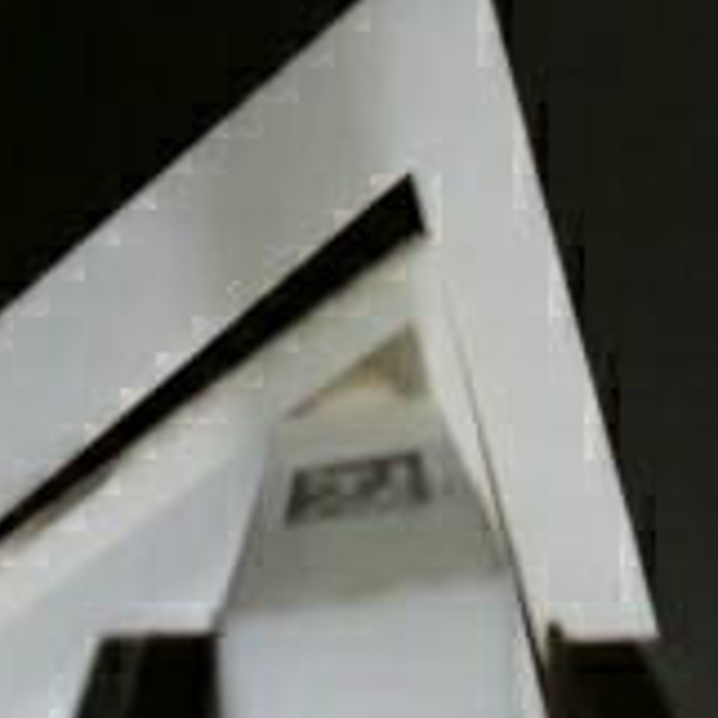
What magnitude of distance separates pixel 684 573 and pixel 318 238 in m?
0.09

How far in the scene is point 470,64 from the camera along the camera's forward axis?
12.6cm

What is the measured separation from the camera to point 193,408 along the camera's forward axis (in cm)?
13.3

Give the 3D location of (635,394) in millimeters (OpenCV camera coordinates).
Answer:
(61, 4, 157)

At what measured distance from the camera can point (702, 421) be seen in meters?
0.16

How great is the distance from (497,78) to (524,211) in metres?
0.01

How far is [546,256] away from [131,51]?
9.3 cm

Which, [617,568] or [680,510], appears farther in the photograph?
[680,510]

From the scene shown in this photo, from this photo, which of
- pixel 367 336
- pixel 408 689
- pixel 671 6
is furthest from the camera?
pixel 671 6

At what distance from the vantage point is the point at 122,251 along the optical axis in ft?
0.43

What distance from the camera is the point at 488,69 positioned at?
0.13 meters

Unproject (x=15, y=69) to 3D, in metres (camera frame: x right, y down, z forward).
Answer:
(-0.077, -0.037, 0.155)

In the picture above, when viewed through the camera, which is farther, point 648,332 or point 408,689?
point 648,332

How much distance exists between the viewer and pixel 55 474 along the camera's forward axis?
0.14 m

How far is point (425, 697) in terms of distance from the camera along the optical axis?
84mm

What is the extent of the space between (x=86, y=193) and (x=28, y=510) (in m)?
0.04

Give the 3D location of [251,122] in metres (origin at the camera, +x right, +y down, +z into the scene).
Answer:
(-0.020, -0.025, 0.128)

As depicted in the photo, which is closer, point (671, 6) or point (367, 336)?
point (367, 336)

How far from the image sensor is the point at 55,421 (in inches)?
5.28

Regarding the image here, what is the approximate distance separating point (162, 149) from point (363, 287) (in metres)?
0.06

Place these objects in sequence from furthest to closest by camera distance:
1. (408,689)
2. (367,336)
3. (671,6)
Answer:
(671,6) → (367,336) → (408,689)

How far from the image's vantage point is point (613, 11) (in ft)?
0.49

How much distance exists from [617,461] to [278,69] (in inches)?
3.51
